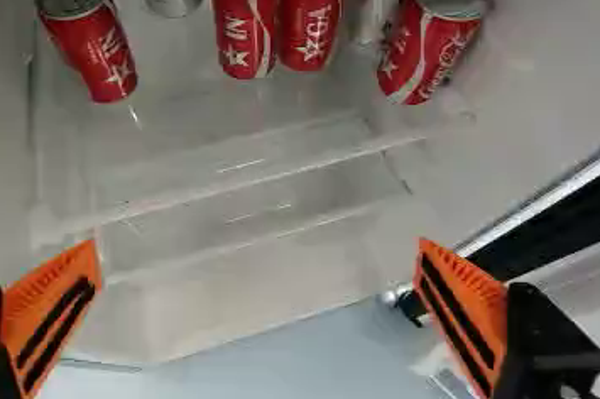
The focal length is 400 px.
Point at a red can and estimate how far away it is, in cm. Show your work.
Pixel: (76, 10)
Edge pixels: (61, 49), (119, 25)
Size in pixels = √((119 - 61)² + (49 - 25)²) = 63 px
Physical size ≈ 4.9 cm
Depth = focal length · physical size / size in pixels = 400 · 4.9 / 63 = 31.1 cm
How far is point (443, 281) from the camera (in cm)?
15.4
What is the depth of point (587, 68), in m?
0.26
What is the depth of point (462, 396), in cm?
56.9
